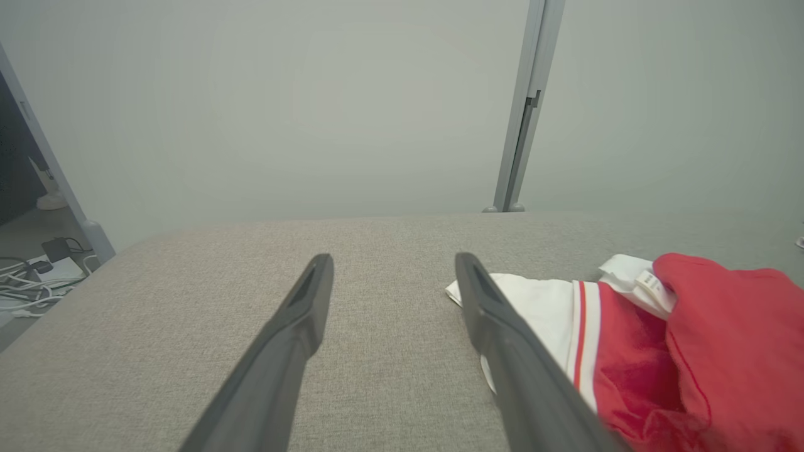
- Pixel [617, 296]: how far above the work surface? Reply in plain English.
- It's 32 millimetres up.
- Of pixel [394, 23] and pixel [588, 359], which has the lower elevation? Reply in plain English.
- It's pixel [588, 359].
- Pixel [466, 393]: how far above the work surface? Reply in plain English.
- Its height is 0 millimetres.
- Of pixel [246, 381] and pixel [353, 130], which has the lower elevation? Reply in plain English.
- Pixel [353, 130] is lower.
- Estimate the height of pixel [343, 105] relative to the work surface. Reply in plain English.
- Its height is 115 millimetres.
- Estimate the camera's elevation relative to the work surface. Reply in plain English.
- The camera is at 193 millimetres.
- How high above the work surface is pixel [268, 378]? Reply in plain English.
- It's 138 millimetres up.
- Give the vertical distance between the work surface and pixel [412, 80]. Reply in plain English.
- It's 157 millimetres up.
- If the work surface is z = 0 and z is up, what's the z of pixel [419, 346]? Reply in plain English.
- Its height is 0 millimetres.
